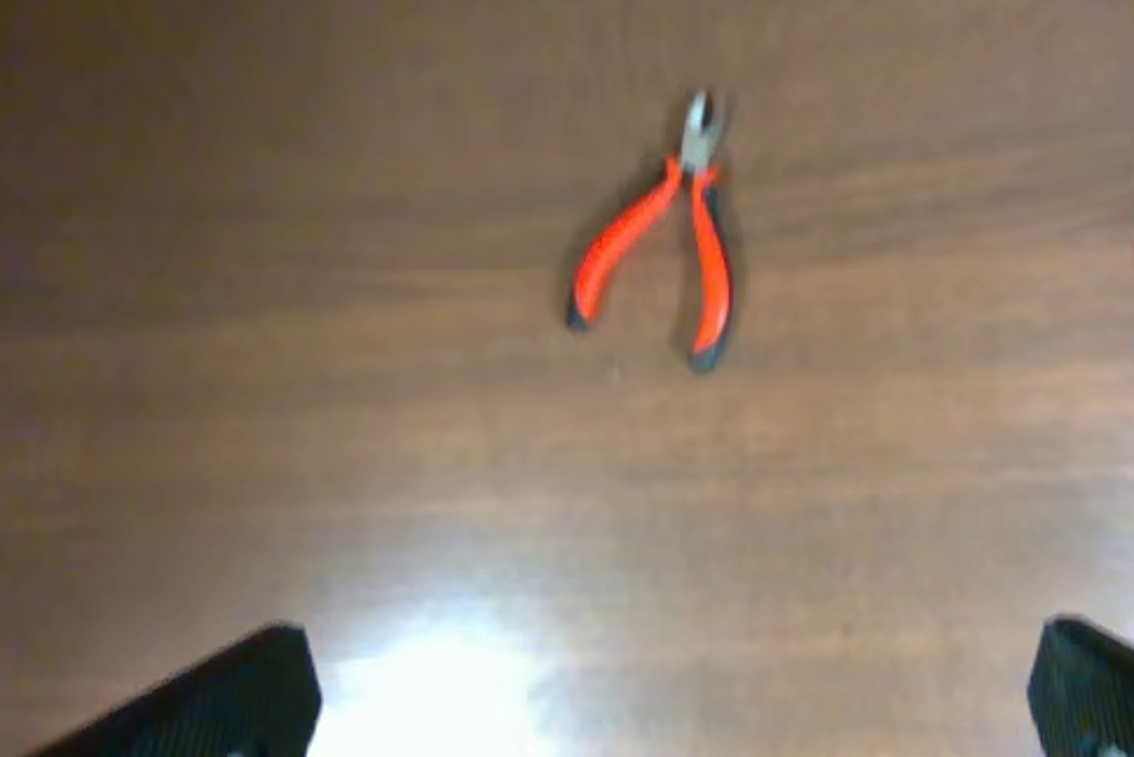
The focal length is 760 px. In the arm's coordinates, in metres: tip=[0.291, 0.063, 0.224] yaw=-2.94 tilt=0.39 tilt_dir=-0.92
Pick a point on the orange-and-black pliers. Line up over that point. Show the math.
Orange-and-black pliers: at (690, 165)
Going straight down, the gripper lands at: (771, 417)
Gap right in the picture ≈ -0.035 m
Gap up in the picture ≈ 0.104 m
Picture right, in the arm's axes = (cos(yaw), sin(yaw)) = (cos(-2.94), sin(-2.94)) = (-0.980, -0.200)
Picture up, in the arm's axes = (-sin(yaw), cos(yaw)) = (0.200, -0.980)
Move = gap right × picture right + gap up × picture up = -0.035 × (-0.980, -0.200) + 0.104 × (0.200, -0.980) = (0.055, -0.095) m
Target = tip + move = (0.291, 0.063) + (0.055, -0.095) = (0.346, -0.032) m
Distance to move = √(0.055² + (-0.095)²) = 0.110 m
Lined up before moving (within 0.02 m)? 0.110 ≥ 0.02, so no
